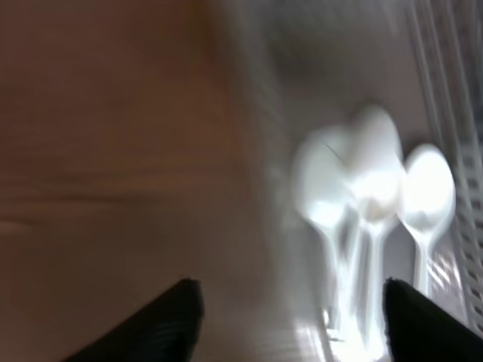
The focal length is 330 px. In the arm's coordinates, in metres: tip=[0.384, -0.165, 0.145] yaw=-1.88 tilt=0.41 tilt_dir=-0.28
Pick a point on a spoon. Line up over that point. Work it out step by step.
Spoon: at (428, 205)
Where the gripper would land: (289, 216)
Gap right in the image ≈ 0.105 m
Gap up in the image ≈ 0.009 m
Image right, in the arm's axes = (cos(yaw), sin(yaw)) = (cos(-1.88), sin(-1.88)) = (-0.304, -0.953)
Image up, in the arm's axes = (-sin(yaw), cos(yaw)) = (0.953, -0.304)
Move = gap right × image right + gap up × image up = 0.105 × (-0.304, -0.953) + 0.009 × (0.953, -0.304) = (-0.023, -0.103) m
Goal = tip + move = (0.384, -0.165) + (-0.023, -0.103) = (0.361, -0.268) m
Length of the move = √((-0.023)² + (-0.103)²) = 0.106 m
Lined up already (within 0.02 m)? 0.106 ≥ 0.02, so no
